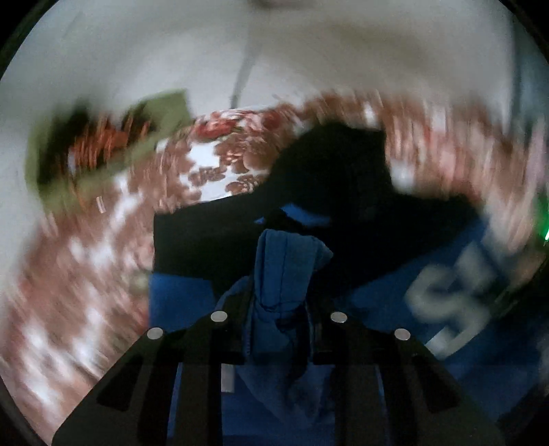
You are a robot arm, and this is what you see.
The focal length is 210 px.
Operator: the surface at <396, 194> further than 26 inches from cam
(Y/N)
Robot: N
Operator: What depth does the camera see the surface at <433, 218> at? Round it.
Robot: Somewhere near 9 inches.
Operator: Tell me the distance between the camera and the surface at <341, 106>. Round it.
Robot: About 21 inches from the camera.
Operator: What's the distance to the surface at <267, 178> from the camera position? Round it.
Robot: About 14 inches from the camera.
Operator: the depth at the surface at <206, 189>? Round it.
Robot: The camera is 16 inches from the surface at <206, 189>.
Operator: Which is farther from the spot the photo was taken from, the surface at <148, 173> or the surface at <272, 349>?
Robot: Probably the surface at <148, 173>.
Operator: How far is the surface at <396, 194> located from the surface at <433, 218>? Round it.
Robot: Around 3 inches.
